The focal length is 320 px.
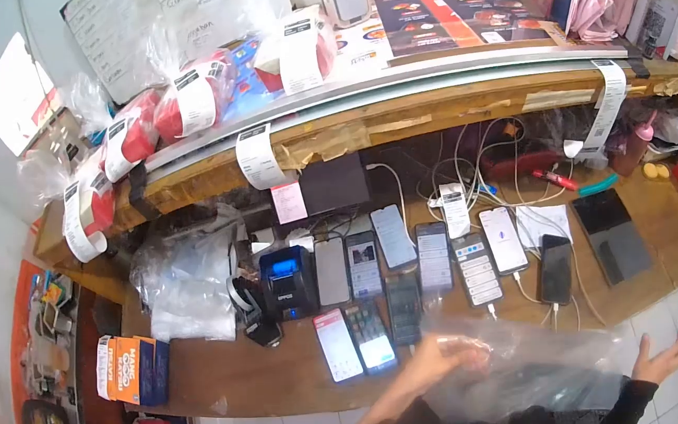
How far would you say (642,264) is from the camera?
20.33 inches

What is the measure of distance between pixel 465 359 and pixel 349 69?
0.462m

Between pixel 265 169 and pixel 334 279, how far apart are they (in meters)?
0.365

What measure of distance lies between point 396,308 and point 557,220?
455 mm

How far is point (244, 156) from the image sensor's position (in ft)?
1.502

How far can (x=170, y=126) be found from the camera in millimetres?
475

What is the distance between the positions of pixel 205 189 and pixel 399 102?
0.339m

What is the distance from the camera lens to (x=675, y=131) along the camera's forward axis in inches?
19.39

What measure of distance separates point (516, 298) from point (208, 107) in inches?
27.28

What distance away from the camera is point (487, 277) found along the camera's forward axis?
635 mm

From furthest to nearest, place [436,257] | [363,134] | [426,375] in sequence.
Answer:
[436,257], [363,134], [426,375]

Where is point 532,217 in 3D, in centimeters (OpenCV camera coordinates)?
(46.8, 1.2, 67.6)

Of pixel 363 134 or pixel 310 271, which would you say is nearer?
pixel 363 134

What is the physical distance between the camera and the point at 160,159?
0.502 meters

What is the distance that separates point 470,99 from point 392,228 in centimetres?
41.0

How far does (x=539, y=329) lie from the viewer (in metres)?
0.543

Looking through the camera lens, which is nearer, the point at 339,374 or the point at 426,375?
the point at 426,375

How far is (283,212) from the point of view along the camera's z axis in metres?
0.793

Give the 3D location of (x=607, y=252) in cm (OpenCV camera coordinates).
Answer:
(65.1, 9.9, 57.5)

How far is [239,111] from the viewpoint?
0.518 metres

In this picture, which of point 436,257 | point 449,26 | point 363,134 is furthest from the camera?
point 436,257

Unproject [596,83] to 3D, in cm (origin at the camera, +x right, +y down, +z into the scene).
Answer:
(41.8, -22.6, 37.5)

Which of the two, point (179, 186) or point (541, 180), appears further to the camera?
point (541, 180)
